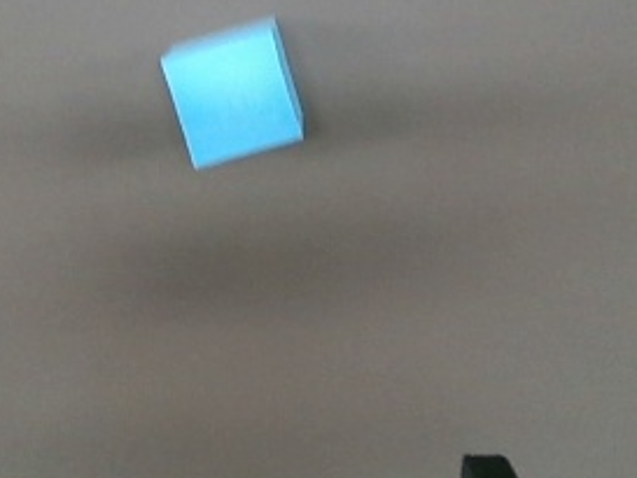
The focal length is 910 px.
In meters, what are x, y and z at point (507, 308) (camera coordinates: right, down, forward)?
(0.114, 0.041, 0.569)

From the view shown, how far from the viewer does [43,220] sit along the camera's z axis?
0.538m

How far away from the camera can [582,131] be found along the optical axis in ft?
1.748

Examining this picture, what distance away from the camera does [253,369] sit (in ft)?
1.891

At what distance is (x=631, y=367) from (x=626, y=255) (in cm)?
7.4

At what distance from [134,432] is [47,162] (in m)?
0.184

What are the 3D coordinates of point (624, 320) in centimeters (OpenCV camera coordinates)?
(18.6, 4.8, 57.5)

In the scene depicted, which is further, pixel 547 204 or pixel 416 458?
pixel 416 458

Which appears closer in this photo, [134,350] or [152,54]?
[152,54]

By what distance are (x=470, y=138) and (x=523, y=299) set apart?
0.353 ft

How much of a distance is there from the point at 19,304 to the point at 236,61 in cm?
21.7

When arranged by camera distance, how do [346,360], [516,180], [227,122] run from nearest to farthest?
1. [227,122]
2. [516,180]
3. [346,360]

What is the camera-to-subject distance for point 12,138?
0.520 metres

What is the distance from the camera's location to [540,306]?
56.9 centimetres

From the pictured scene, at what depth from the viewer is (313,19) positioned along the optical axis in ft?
1.653

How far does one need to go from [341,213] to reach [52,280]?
7.15 inches

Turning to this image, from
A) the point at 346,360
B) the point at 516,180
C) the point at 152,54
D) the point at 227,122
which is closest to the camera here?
the point at 227,122

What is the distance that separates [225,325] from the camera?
1.856 ft

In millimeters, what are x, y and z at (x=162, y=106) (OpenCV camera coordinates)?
(-91, -77, 517)

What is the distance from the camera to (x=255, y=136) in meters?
0.471

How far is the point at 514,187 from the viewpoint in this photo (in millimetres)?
543

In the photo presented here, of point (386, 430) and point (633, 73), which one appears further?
point (386, 430)

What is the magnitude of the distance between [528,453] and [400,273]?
14.9 cm
